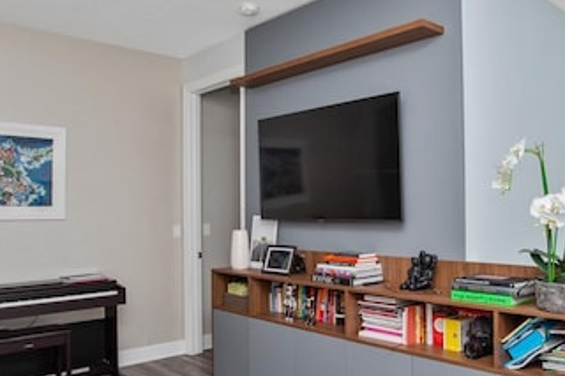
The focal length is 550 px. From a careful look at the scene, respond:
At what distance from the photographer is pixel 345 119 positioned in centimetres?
348

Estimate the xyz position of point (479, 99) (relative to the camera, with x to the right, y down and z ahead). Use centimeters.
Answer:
(109, -48, 302)

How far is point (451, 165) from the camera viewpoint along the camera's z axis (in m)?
2.97

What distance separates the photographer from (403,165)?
3.22 metres

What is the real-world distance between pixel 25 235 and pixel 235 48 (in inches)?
87.0

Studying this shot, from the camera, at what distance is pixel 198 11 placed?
4056 millimetres

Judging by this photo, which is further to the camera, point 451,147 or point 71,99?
point 71,99

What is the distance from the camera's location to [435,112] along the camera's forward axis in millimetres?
3058

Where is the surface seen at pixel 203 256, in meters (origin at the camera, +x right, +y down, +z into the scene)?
(-0.75, 0.67, 5.32)

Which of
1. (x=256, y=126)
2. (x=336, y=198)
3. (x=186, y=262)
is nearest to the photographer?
(x=336, y=198)

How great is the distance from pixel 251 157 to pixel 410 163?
1.54 m

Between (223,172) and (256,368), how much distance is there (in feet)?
7.84

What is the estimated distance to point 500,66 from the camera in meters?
3.22

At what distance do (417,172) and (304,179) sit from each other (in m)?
0.88

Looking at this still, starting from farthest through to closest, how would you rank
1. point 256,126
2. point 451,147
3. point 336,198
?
point 256,126 > point 336,198 > point 451,147

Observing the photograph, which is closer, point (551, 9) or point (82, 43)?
point (551, 9)

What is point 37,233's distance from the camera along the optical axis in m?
4.40

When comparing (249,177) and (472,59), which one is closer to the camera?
(472,59)

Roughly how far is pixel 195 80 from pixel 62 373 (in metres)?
2.68

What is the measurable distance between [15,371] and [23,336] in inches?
16.3

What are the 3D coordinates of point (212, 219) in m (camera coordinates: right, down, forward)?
(-0.67, 0.32, 5.43)

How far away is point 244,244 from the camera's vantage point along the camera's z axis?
404 centimetres

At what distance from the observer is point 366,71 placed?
345 cm
